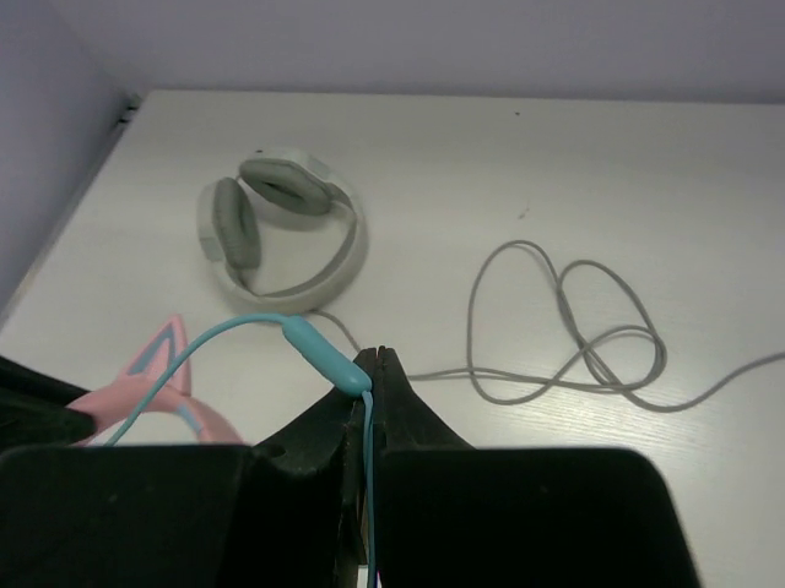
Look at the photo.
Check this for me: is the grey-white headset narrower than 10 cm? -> no
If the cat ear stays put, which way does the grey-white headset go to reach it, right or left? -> left
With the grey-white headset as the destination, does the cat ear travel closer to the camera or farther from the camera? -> farther
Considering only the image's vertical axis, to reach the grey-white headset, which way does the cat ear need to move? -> up
